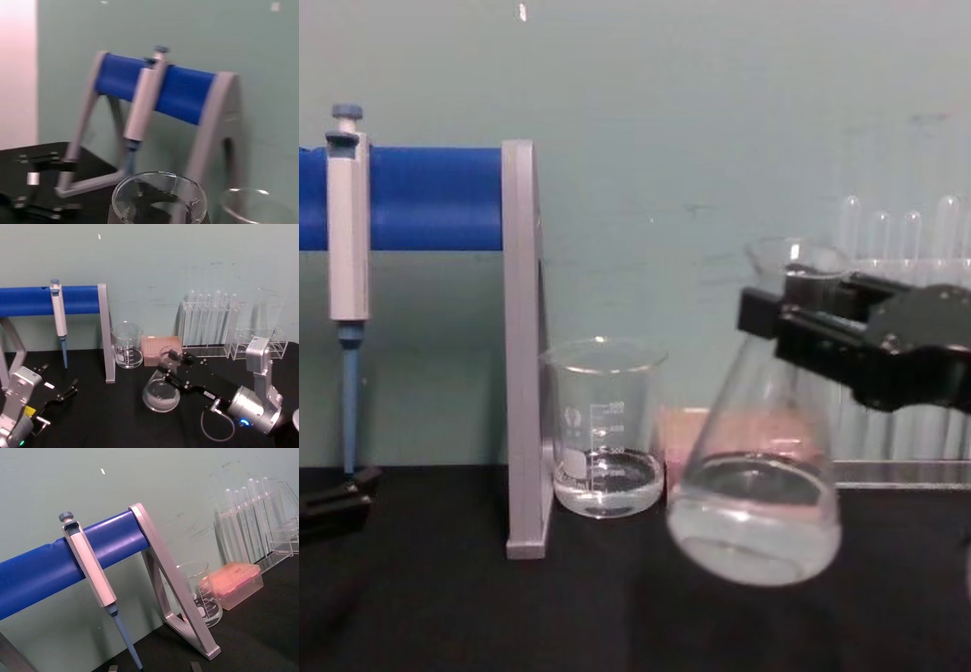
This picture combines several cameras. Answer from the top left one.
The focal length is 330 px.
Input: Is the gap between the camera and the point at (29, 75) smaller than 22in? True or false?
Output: False
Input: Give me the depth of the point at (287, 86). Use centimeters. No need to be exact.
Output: 44
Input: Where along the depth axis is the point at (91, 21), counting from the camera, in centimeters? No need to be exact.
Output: 80
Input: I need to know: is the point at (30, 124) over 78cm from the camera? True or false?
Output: True
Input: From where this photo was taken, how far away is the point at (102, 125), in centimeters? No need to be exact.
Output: 81
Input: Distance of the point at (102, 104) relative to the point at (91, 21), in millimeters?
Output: 202
